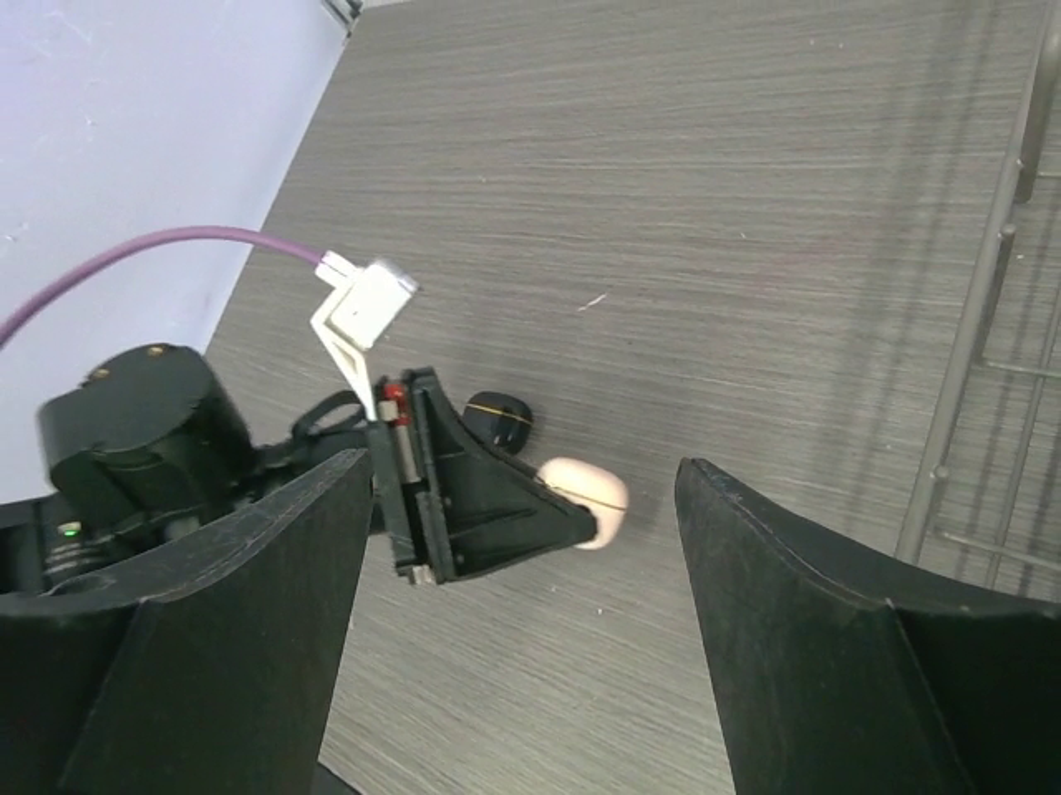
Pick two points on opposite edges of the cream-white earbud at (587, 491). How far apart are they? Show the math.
Real size ≈ 5.0 cm
Opposite edges: (569, 459), (613, 537)
Size in the image = √((613 − 569)² + (537 − 459)²) = 90 px
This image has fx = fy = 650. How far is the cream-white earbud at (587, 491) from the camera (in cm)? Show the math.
Depth = focal length × real size ÷ size in the image = 650 × 5.0 ÷ 90 = 36.1 cm
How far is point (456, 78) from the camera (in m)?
0.63
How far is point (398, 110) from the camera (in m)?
0.66
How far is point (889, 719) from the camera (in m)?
0.06
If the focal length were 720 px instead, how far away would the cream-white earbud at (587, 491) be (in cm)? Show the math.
Depth = focal length × real size ÷ size in the image = 720 × 5.0 ÷ 90 = 40.0 cm
